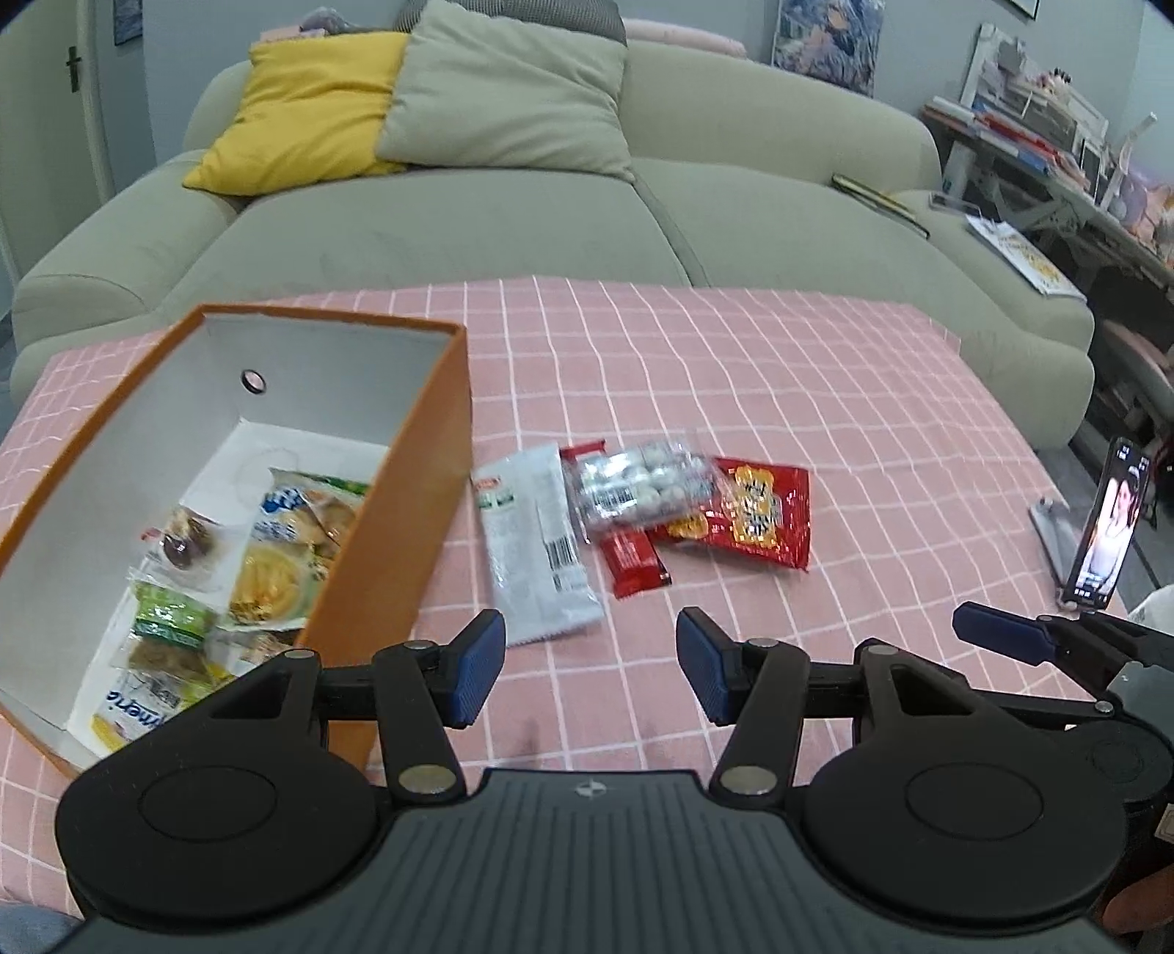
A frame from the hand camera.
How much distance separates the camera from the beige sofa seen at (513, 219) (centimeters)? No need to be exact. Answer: 67
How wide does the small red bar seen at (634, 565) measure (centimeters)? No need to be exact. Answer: 3
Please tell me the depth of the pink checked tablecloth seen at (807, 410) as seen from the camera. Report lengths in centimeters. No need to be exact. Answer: 47
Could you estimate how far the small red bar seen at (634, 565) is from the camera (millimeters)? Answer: 327
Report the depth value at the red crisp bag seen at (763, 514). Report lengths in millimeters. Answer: 349
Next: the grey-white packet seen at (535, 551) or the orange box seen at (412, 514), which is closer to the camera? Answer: orange box
